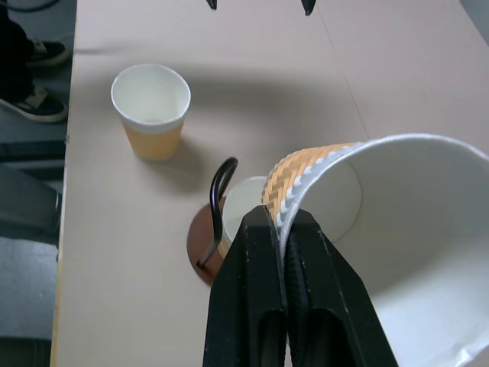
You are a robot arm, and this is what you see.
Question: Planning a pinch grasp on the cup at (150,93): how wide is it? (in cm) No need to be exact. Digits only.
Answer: 7

